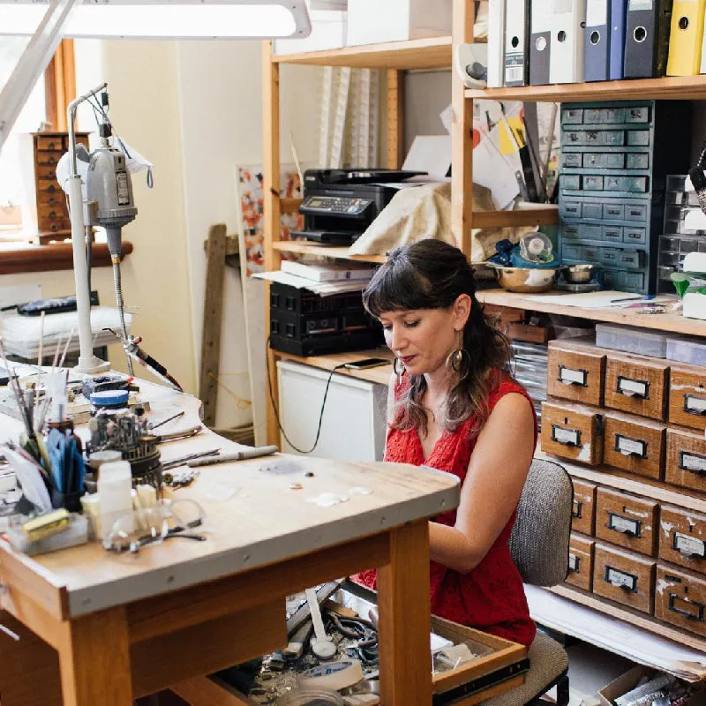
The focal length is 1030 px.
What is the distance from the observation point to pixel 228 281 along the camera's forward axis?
4059 mm

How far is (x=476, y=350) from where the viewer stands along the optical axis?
1.88m

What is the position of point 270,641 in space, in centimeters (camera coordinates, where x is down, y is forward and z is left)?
(39, 140, 11)

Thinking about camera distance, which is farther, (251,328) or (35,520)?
(251,328)

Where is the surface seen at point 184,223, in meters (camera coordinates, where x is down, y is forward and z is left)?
(-0.50, 3.96, 0.65)

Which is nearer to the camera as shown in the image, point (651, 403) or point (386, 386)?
point (651, 403)

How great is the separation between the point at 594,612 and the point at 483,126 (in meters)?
1.64

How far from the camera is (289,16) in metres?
2.05

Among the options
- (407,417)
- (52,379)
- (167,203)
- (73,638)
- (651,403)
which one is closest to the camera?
(73,638)

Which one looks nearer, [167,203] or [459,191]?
[459,191]

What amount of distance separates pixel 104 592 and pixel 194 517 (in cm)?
22

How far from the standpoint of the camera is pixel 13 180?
152 inches

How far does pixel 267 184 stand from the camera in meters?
3.70

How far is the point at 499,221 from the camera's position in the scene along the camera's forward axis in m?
2.94

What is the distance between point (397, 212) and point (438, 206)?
0.13 m

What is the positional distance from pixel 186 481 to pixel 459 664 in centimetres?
46

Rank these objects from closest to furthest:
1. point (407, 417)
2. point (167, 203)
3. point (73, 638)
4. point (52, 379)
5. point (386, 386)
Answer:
point (73, 638), point (52, 379), point (407, 417), point (386, 386), point (167, 203)

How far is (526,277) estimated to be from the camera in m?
2.78

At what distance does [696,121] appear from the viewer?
279 cm

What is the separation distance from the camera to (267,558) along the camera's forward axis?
1.19 m

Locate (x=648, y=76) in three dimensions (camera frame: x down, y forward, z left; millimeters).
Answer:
(-618, 2307, -659)

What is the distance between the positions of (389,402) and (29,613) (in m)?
1.03

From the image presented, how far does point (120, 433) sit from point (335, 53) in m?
2.11
